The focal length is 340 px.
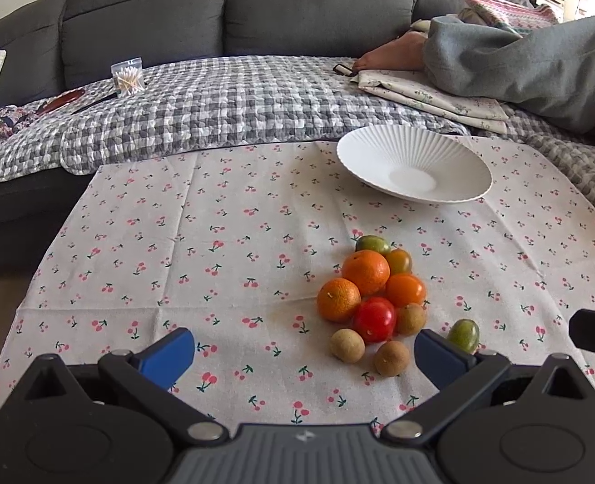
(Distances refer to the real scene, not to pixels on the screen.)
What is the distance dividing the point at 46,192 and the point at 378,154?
61.9 cm

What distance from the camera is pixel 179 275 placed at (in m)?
0.335

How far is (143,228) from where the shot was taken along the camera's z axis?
393 millimetres

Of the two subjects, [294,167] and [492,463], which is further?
[294,167]

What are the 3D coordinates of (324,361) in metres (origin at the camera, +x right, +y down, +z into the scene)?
(0.022, 0.097, 0.262)

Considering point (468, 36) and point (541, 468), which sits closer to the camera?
point (541, 468)

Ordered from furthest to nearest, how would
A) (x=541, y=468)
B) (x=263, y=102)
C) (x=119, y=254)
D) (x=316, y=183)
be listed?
(x=263, y=102) → (x=316, y=183) → (x=119, y=254) → (x=541, y=468)

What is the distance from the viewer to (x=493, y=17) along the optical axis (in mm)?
639

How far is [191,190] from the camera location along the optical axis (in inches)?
17.82

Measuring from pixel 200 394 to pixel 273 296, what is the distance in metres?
0.116

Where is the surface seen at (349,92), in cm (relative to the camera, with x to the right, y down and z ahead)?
(9.7, -28.5, 59.3)

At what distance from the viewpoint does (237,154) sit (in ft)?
1.706

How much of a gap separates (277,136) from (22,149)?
55.5cm

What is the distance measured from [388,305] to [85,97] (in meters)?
0.956

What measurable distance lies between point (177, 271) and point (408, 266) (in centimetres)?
23.5

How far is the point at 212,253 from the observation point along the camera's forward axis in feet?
1.180

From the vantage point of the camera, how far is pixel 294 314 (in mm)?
298

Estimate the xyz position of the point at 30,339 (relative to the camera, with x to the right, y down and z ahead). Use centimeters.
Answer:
(-28.3, 10.0, 26.4)

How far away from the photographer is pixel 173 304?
1.004 feet

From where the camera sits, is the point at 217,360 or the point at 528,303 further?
the point at 528,303

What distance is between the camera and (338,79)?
666mm

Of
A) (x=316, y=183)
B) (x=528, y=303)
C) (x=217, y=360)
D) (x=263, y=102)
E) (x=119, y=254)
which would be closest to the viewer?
(x=217, y=360)

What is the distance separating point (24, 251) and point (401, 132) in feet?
2.741
